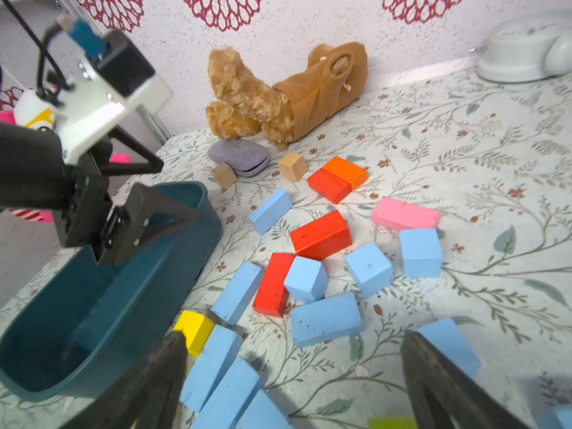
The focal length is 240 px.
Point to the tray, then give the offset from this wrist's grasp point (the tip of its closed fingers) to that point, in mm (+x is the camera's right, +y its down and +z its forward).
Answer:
[147, 297], offset (-143, 29, 153)

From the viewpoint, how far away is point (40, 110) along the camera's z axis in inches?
18.51

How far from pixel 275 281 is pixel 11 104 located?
2.099 ft

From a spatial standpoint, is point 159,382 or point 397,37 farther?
point 397,37

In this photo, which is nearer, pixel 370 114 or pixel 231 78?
pixel 231 78

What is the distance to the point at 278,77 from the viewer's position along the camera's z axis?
22.03 inches

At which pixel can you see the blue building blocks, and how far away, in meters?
[325,319], 0.207 meters

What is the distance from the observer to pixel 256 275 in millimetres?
267

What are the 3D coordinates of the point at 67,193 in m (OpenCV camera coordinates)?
(-0.174, -0.016, 0.198)

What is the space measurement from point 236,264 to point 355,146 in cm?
24.8

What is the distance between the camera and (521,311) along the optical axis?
17.3 centimetres

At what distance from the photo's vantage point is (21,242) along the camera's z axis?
51.4 centimetres

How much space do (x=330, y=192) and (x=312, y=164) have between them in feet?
0.30

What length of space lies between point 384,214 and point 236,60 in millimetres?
278

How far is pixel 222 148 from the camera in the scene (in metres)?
0.45

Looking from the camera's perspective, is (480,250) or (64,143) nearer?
(64,143)

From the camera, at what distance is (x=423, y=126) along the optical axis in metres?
0.35

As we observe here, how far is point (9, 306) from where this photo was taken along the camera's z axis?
42.7 cm

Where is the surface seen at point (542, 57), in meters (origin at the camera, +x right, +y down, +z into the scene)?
(0.353, -0.201, 0.311)

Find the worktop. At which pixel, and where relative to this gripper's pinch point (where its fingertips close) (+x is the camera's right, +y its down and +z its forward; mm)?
(511, 178), offset (236, -85, 149)
